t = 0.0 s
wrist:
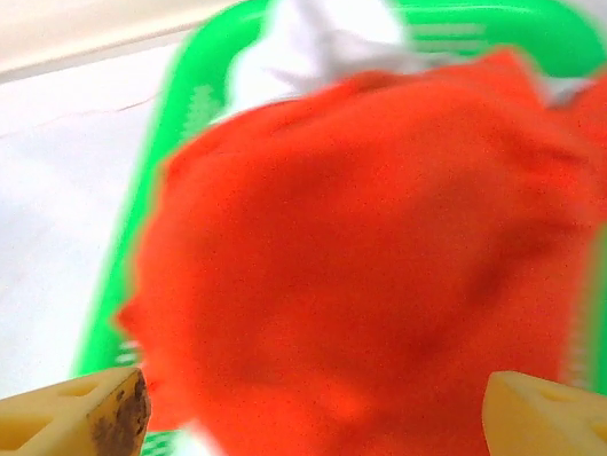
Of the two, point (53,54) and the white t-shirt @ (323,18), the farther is point (53,54).
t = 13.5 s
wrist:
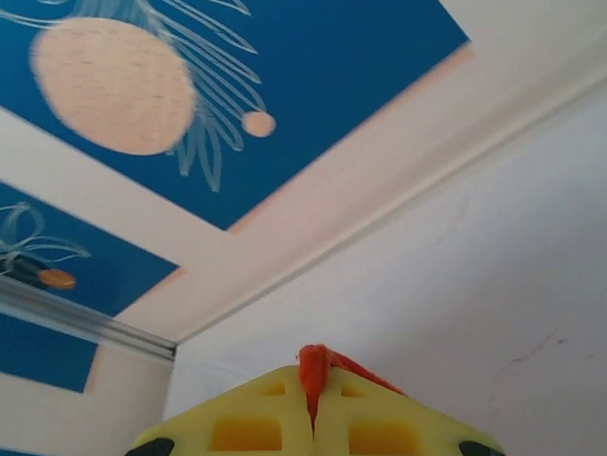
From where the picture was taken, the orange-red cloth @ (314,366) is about 84 mm away.
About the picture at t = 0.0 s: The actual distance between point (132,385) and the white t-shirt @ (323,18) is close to 241 mm.
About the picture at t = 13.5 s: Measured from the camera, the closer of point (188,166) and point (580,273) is point (580,273).
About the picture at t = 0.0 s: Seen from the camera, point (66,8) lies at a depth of 436 mm.
